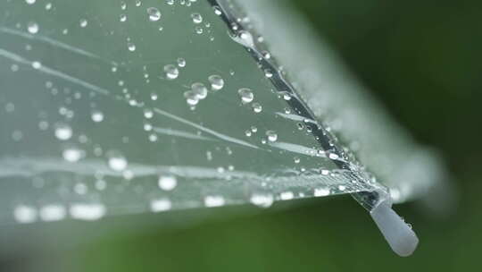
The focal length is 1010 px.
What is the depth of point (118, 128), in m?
0.257
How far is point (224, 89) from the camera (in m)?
0.288
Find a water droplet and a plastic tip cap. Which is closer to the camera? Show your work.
Water droplet: pixel (87, 211), depth: about 23.3 cm
Plastic tip cap: pixel (394, 229), depth: about 26.8 cm
Comparison: 23.3 < 26.8
Closer: water droplet
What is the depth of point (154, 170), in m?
0.251
